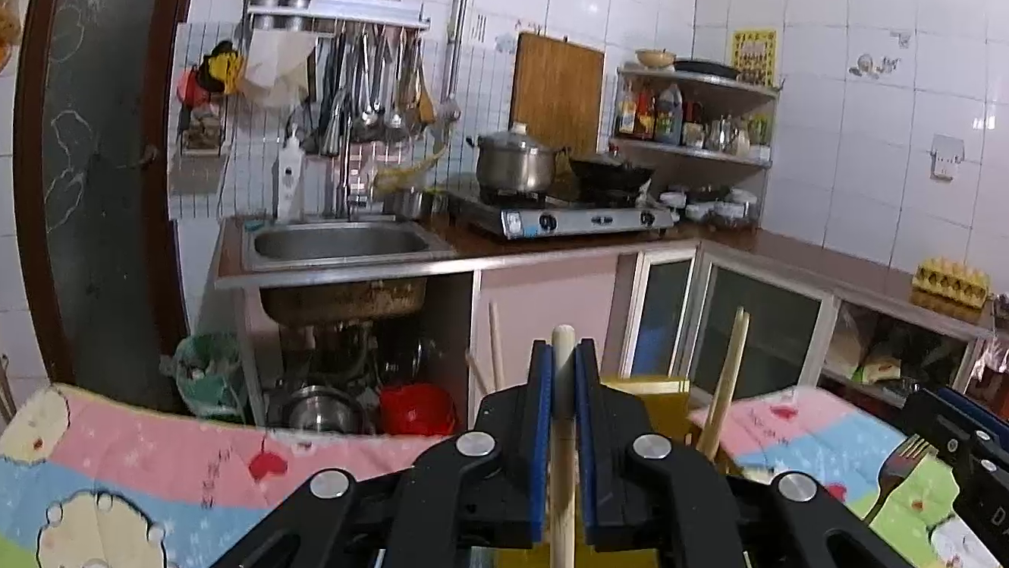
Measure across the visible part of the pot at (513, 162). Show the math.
Physical size ~ 24.9 cm
Edges: (477, 172), (557, 150)
Size in pixels = sqrt((557 - 477)**2 + (172 - 150)**2) = 83 px
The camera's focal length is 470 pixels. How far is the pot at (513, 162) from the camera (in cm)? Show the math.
Depth = focal length * physical size / size in pixels = 470 * 24.9 / 83 = 141.0 cm
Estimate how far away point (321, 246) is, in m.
1.05
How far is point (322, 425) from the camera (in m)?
1.05
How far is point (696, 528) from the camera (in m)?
0.06
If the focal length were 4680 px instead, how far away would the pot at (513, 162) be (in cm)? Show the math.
Depth = focal length * physical size / size in pixels = 4680 * 24.9 / 83 = 1404.0 cm
